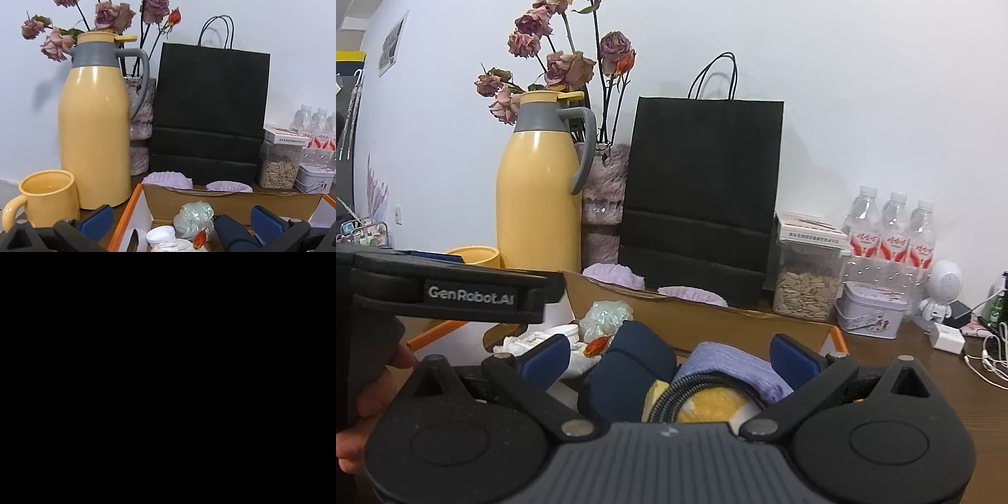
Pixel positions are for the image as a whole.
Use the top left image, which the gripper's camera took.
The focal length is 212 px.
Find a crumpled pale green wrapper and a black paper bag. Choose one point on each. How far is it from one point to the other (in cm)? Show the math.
Crumpled pale green wrapper: pixel (195, 218), depth ≈ 28.5 cm
Black paper bag: pixel (211, 111), depth ≈ 46.7 cm
Gap across the image ≈ 19.3 cm
Depth gap = 46.7 − 28.5 = 18.2 cm
Distance = √(gap across the image² + depth gap²) = √(19.3² + 18.2²) = 26.5 cm
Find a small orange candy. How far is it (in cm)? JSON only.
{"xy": [199, 238], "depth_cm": 26.4}
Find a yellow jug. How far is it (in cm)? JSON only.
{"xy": [94, 133], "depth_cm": 32.0}
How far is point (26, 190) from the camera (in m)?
0.262
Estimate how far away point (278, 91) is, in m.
0.549
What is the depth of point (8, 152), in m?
0.636
